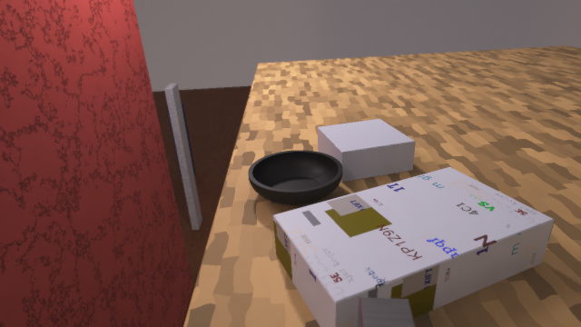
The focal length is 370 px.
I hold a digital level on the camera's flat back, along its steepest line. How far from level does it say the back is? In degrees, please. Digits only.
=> 65
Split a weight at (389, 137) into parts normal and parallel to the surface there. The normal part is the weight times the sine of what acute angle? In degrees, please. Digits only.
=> 90
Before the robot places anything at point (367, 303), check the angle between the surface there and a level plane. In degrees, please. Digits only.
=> 0
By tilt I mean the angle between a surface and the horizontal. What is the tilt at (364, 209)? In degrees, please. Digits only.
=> 0
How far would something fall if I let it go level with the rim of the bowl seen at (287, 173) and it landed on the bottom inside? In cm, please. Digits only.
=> 2.4
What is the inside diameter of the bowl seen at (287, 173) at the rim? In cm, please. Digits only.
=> 9.1
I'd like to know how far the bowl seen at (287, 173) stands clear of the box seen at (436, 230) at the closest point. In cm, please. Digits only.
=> 4.1
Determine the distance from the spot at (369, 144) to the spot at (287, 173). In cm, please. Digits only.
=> 9.8
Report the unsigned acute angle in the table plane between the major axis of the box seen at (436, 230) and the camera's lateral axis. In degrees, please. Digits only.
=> 23
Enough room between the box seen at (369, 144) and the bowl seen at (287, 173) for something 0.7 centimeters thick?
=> No.
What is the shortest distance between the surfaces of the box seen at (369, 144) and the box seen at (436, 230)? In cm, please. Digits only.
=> 7.4
